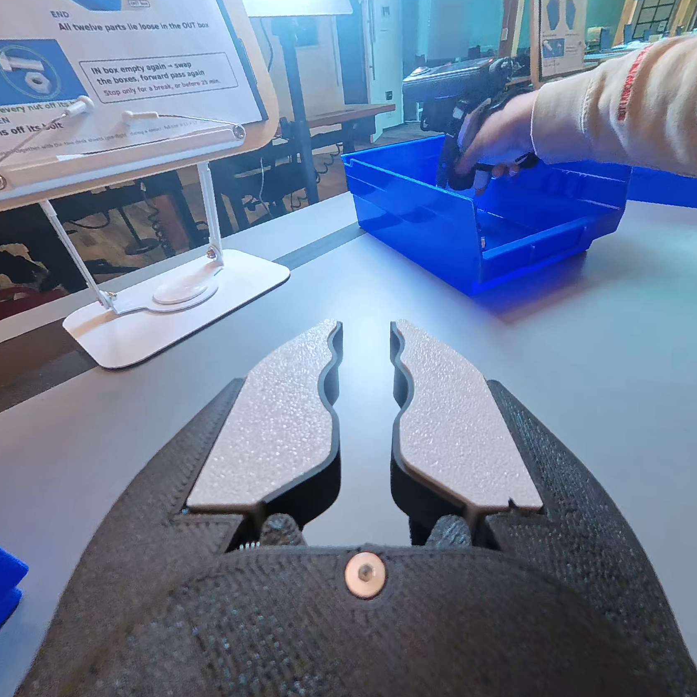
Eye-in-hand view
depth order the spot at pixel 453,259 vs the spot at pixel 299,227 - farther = spot at pixel 299,227
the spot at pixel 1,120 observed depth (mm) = 245
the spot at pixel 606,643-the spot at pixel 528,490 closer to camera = spot at pixel 606,643
